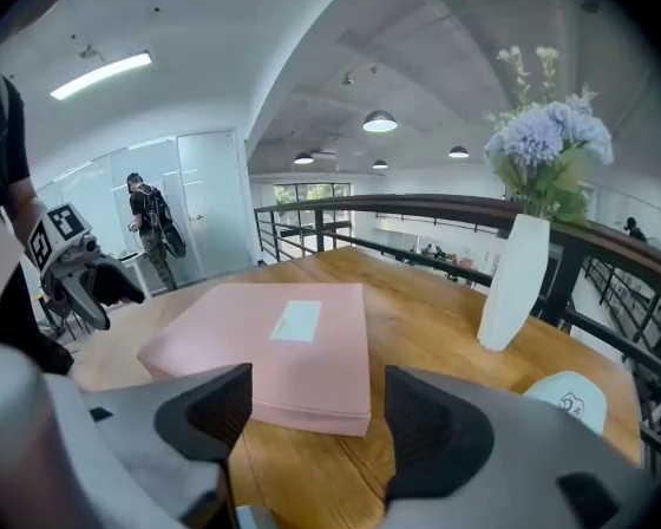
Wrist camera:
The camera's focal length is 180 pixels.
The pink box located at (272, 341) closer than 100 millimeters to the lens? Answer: No.
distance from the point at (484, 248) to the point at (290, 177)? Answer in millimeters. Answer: My estimate is 6493 millimeters.
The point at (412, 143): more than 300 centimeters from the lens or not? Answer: Yes.
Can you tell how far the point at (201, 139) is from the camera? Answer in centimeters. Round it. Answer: 204 centimeters from the camera.
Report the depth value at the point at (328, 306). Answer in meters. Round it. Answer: Looks like 0.26 meters.
